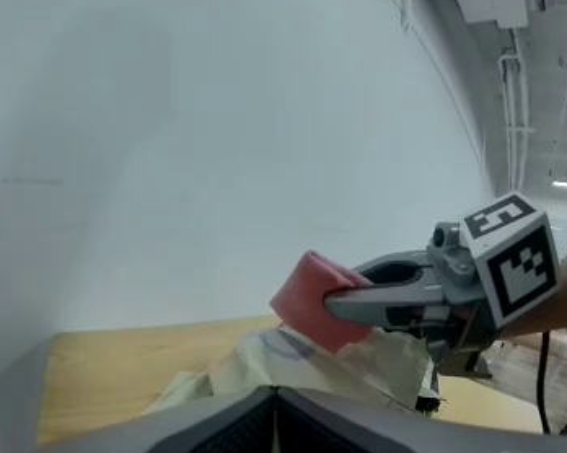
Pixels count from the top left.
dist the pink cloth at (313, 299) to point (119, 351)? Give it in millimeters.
325 mm
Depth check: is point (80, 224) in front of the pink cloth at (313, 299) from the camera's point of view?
No
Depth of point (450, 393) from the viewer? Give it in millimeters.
300 mm
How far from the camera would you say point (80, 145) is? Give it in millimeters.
322 mm
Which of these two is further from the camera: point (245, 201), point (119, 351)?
Point (245, 201)
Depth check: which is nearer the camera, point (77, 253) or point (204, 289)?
Point (77, 253)
